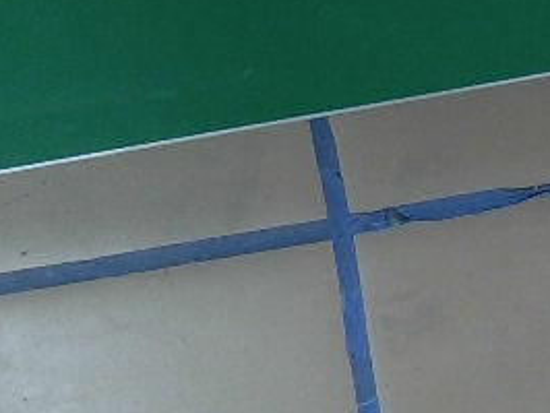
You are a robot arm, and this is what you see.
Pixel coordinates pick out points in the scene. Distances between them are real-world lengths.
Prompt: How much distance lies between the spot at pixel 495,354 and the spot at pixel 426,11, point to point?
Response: 170 millimetres

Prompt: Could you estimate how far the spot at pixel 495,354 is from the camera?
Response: 444 millimetres

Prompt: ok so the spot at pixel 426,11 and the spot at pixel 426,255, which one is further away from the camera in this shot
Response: The spot at pixel 426,255

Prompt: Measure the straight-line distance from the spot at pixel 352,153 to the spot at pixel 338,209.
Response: 26 millimetres

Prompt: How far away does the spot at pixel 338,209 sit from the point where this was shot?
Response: 446 millimetres

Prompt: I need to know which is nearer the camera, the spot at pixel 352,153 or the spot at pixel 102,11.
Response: The spot at pixel 102,11

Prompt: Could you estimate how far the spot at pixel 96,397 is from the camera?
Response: 459 millimetres

